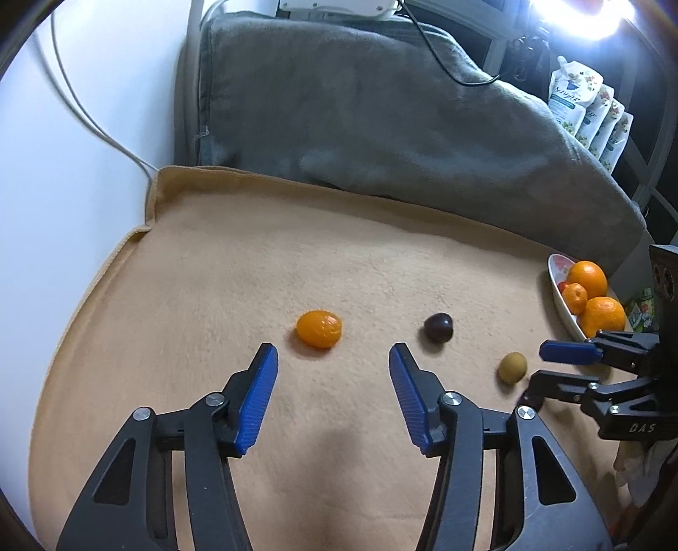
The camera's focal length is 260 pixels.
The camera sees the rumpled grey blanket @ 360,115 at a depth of 8 inches.
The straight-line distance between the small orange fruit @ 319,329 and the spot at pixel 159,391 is 4 inches.
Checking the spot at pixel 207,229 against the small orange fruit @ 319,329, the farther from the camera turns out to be the spot at pixel 207,229.
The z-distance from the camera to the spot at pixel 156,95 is 6 inches.
